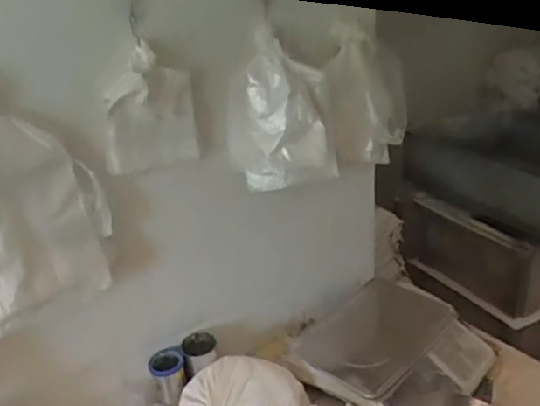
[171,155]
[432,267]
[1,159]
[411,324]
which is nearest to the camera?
[1,159]

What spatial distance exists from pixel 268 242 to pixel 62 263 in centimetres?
47.8

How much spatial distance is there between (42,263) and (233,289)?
0.519 m

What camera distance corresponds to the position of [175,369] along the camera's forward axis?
1020 mm

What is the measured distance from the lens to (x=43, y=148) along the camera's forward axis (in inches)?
30.47

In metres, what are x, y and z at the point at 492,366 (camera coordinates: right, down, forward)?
(0.464, 0.340, 1.109)

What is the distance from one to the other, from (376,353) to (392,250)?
1.230 feet

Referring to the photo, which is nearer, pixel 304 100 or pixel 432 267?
pixel 304 100

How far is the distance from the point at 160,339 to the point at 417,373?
1.718 ft

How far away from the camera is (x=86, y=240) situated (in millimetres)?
841

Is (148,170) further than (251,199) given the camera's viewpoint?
No

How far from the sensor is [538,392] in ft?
3.483

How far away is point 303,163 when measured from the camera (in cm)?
98.7

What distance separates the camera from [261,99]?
3.194ft

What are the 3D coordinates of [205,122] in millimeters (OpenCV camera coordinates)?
(-113, -142, 936)

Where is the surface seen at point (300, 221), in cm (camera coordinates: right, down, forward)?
(6.5, 4.0, 114.4)

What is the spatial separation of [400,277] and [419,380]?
0.539m

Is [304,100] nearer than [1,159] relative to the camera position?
No

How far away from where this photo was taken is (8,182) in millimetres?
748

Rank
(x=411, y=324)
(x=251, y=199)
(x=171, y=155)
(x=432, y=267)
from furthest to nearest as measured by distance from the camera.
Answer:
(x=432, y=267)
(x=411, y=324)
(x=251, y=199)
(x=171, y=155)

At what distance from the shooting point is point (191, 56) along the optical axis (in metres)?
0.887

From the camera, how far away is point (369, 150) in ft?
3.527

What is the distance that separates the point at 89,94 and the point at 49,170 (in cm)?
13.5
